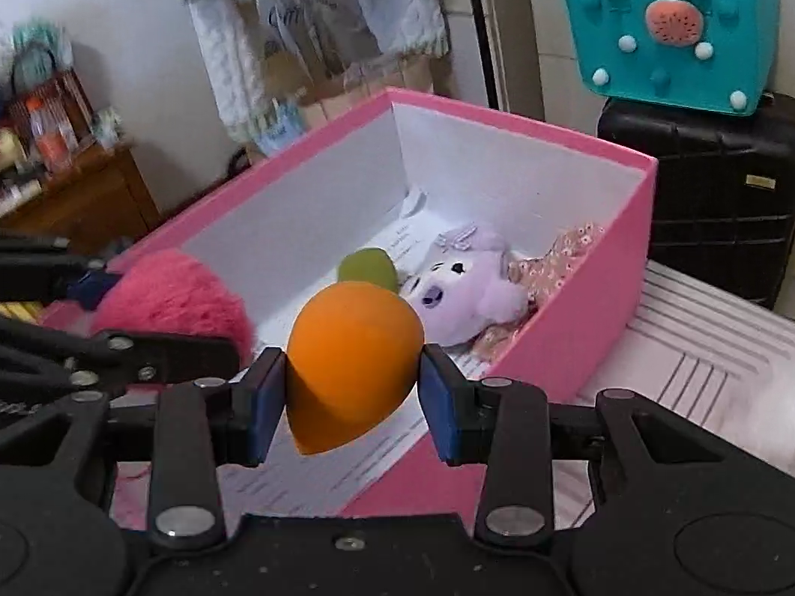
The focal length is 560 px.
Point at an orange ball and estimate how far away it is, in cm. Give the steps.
Location: (356, 338)
Edge pixels: (353, 439), (356, 282)
Size in the image = sqrt((356 - 353)^2 + (439 - 282)^2) = 157 px
Real size ≈ 4.1 cm
Depth = focal length * real size / size in the image = 560 * 4.1 / 157 = 14.6 cm
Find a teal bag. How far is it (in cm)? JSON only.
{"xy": [664, 31], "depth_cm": 64.3}
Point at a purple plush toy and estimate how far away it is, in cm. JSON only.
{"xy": [460, 291], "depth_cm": 30.9}
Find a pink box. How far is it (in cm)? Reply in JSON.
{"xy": [277, 230], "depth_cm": 37.0}
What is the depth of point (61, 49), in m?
1.296
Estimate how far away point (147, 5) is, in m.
1.478
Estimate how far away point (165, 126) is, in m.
1.645
